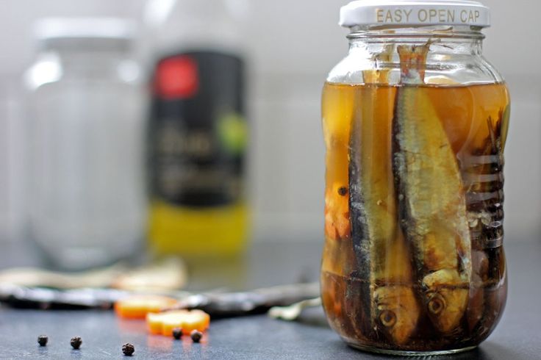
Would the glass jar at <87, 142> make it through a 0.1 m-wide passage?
yes
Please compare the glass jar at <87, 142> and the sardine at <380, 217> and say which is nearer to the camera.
the sardine
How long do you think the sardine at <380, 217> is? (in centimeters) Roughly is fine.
11 cm
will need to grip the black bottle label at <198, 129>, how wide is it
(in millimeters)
57 mm
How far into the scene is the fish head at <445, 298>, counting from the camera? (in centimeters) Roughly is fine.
59 cm
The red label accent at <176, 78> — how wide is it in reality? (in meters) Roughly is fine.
0.03 m
